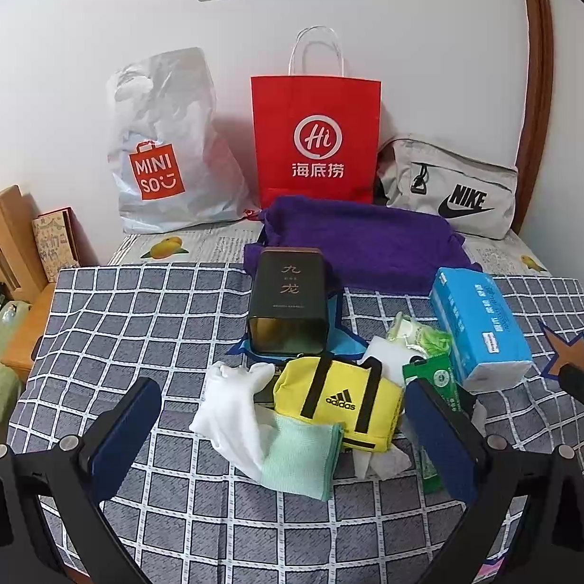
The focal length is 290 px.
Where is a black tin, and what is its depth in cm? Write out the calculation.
Position in the image: (289, 299)
Edges: (249, 301), (327, 303)
Size in pixels = √((327 − 249)² + (303 − 301)²) = 78 px
Physical size ≈ 7.8 cm
Distance = focal length × physical size ÷ size in pixels = 290 × 7.8 ÷ 78 = 29.0 cm
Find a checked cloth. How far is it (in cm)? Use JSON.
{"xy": [156, 309], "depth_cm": 36.1}
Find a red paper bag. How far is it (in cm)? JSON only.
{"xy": [317, 138], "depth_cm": 46.3}
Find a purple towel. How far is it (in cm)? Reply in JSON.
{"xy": [360, 247], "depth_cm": 46.5}
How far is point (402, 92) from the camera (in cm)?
49.2
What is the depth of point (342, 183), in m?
0.521
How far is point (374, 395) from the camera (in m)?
0.230
